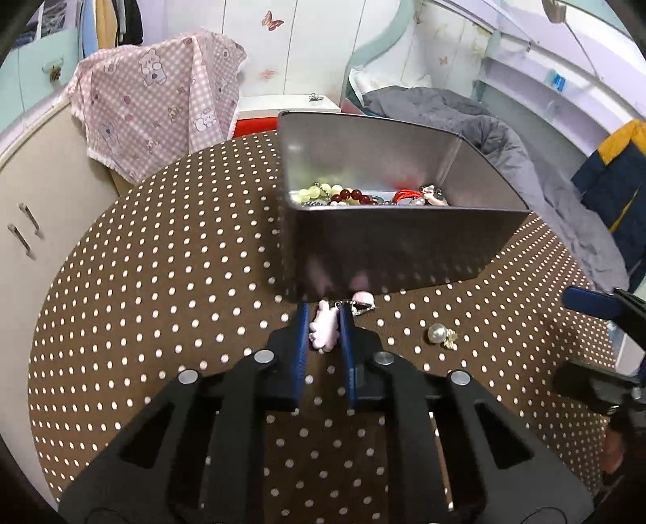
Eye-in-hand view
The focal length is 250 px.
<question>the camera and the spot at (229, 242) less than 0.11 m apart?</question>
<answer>nope</answer>
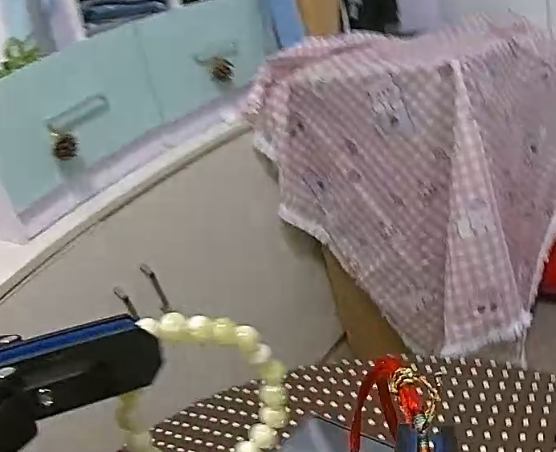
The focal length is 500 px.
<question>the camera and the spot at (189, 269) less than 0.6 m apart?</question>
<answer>nope</answer>
